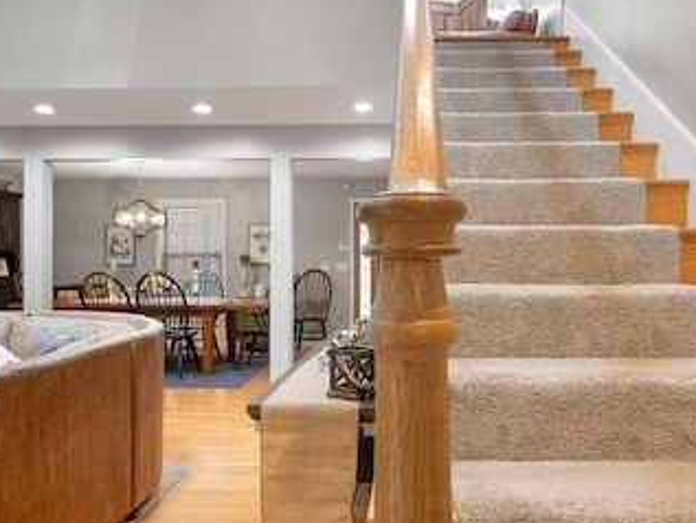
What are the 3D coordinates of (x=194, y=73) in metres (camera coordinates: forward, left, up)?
(4.06, 0.91, 1.12)

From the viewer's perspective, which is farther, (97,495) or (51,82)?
(51,82)

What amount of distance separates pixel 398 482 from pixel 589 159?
221cm

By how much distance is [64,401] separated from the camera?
2506 mm

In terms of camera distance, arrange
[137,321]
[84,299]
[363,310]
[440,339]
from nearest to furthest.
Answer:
[440,339]
[137,321]
[84,299]
[363,310]

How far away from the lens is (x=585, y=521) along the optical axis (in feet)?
3.82

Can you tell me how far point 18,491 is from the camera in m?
2.20

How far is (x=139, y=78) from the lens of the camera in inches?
161

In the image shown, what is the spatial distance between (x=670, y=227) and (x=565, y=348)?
614 millimetres

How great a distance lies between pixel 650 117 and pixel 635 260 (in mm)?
867

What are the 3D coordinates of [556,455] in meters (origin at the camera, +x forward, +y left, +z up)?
(1.45, -0.46, -0.43)

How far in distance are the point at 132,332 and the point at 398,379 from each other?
2.87m

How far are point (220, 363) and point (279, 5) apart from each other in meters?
4.86

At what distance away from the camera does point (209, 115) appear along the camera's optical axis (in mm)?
5322

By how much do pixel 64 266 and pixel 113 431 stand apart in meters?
8.21

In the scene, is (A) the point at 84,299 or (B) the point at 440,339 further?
(A) the point at 84,299

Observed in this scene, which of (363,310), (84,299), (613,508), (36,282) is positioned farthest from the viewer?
(363,310)

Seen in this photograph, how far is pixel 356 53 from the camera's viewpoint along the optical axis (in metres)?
3.97

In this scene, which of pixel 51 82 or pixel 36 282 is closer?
pixel 51 82

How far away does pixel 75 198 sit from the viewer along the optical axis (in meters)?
10.3

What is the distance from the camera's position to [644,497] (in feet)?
3.99

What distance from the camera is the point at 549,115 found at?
280 centimetres

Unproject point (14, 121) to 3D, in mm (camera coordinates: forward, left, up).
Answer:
(5590, 2675, 1128)
